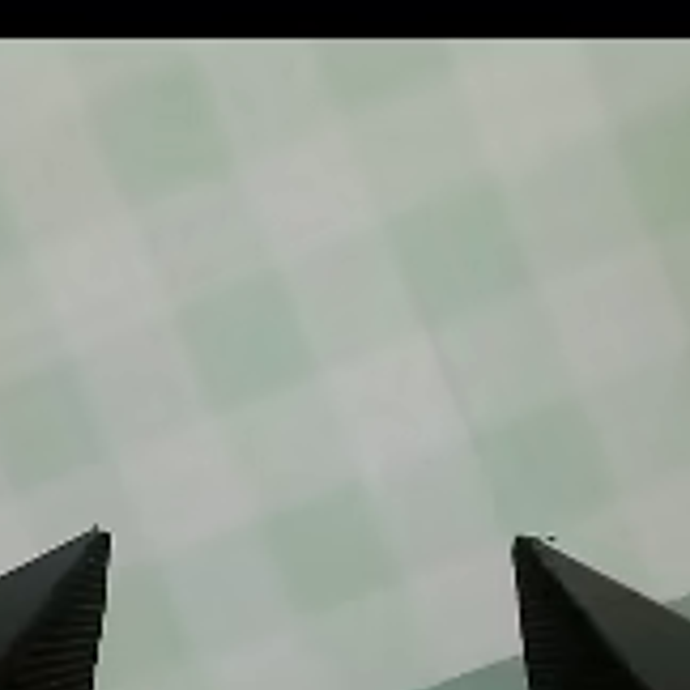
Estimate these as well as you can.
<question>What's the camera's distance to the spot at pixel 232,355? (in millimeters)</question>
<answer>About 351mm.</answer>
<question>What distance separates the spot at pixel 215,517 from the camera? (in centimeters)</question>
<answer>About 35.3cm.</answer>
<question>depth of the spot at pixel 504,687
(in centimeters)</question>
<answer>Around 34.7cm.</answer>
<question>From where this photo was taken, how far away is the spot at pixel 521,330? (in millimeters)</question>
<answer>Roughly 343mm from the viewpoint.</answer>
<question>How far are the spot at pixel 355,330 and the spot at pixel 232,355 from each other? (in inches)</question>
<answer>Approximately 1.7in.</answer>
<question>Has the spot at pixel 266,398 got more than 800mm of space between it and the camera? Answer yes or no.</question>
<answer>no</answer>
